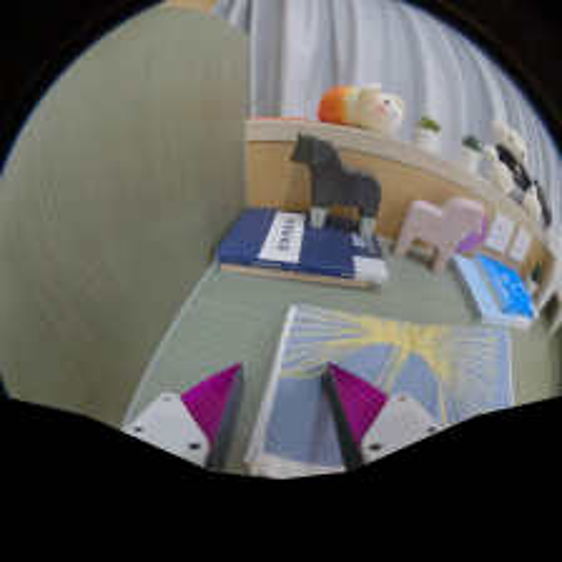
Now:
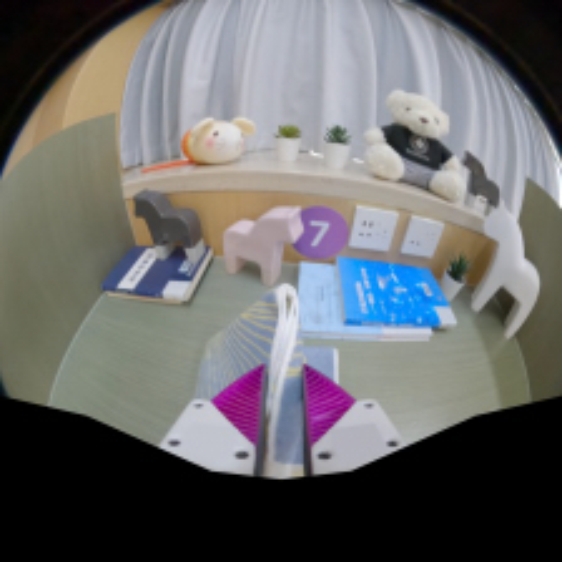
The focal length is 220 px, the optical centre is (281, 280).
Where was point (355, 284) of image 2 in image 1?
[494, 279]
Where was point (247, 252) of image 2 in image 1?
[430, 235]
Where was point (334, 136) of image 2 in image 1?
[471, 143]
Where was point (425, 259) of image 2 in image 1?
[517, 263]
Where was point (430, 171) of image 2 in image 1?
[522, 192]
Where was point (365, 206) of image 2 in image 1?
[500, 212]
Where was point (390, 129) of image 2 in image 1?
[499, 150]
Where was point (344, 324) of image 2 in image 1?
[502, 312]
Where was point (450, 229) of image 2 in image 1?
[533, 242]
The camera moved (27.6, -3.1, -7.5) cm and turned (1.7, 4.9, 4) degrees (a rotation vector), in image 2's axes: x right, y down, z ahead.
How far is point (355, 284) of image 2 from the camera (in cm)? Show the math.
Same point in image 1: (494, 279)
Lens distortion: too large to triangulate
Estimated depth ≈ 38.8 cm
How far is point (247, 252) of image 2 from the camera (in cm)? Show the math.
Same point in image 1: (430, 235)
Lens distortion: too large to triangulate
Estimated depth ≈ 38.9 cm
